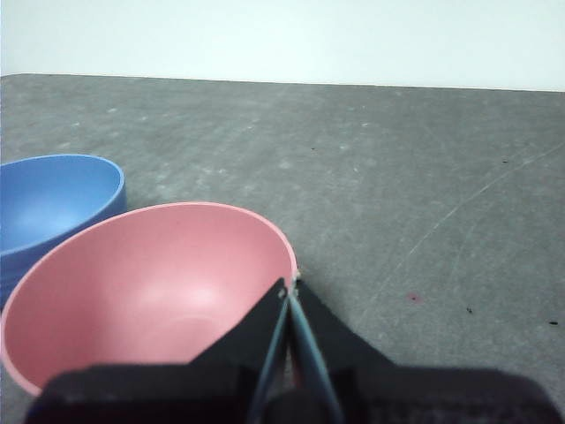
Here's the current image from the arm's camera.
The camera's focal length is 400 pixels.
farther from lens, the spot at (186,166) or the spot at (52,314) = the spot at (186,166)
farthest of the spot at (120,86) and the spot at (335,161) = the spot at (120,86)
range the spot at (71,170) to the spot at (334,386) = 35.5 centimetres
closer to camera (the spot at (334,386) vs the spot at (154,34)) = the spot at (334,386)
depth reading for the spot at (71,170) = 35.5 centimetres
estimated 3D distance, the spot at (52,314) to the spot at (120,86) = 71.5 centimetres
